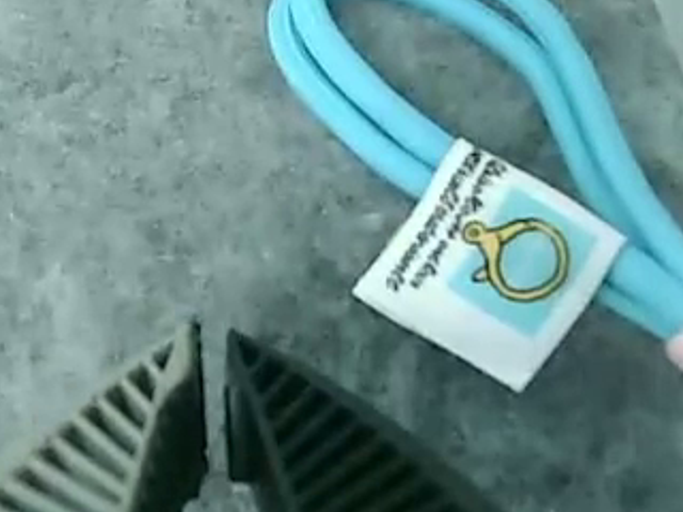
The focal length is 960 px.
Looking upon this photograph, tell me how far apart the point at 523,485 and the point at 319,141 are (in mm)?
60

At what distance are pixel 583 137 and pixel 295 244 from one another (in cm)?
4.6

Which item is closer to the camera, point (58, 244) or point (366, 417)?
point (366, 417)

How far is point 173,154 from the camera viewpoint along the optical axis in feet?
0.497

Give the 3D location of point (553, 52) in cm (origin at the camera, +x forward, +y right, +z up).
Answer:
(14.5, 3.2, 3.1)

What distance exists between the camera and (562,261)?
133 mm

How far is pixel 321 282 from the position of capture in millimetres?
146

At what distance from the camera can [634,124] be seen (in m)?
0.148

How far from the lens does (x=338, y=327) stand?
14.5cm

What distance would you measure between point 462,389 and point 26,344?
2.60 inches

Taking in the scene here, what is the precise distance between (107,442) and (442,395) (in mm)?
55

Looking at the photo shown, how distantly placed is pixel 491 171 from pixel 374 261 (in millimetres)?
23

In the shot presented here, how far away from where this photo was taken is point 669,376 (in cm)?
14.1

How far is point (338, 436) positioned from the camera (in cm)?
10.8

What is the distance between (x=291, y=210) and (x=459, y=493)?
0.207ft

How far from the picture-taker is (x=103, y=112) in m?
0.153

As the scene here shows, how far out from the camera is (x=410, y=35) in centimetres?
15.3

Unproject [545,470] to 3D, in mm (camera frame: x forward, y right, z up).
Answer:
(140, 29, -31)

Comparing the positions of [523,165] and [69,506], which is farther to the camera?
[523,165]

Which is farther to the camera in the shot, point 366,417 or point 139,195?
point 139,195

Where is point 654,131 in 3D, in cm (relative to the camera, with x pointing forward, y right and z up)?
(14.7, 4.7, 1.9)
